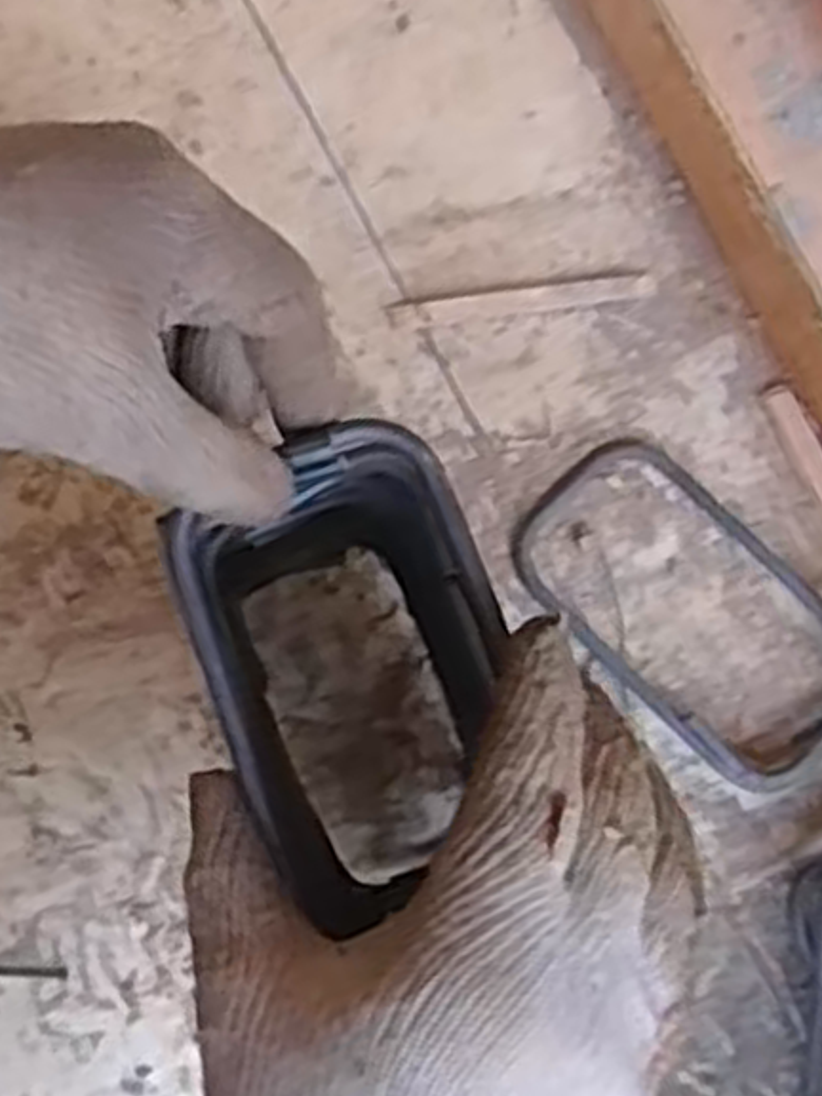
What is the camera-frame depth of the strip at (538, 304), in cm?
59.2
